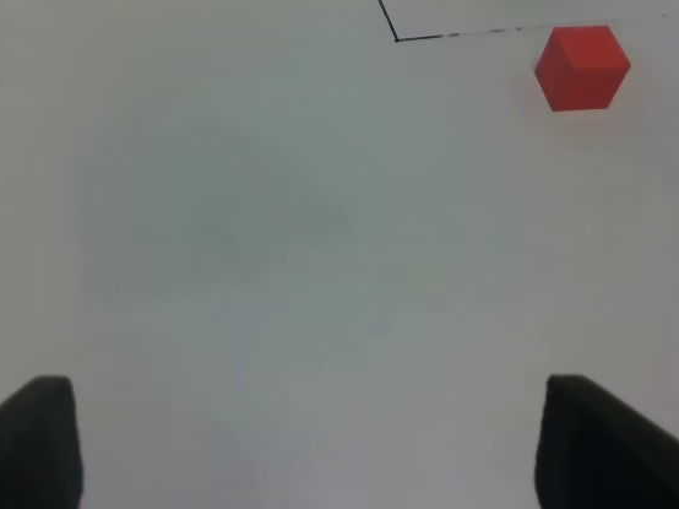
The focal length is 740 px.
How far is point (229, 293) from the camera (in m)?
0.41
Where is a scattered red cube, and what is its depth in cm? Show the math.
Pixel: (582, 68)
Opposite edges: (535, 70), (629, 66)
Apparent span = √((629 − 535)² + (70 − 66)²) = 94 px
Actual span ≈ 5.9 cm
Distance from the camera = focal length × actual span ÷ apparent span = 740 × 5.9 ÷ 94 = 46.4 cm
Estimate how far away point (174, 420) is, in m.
0.36
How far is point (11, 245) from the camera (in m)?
0.42
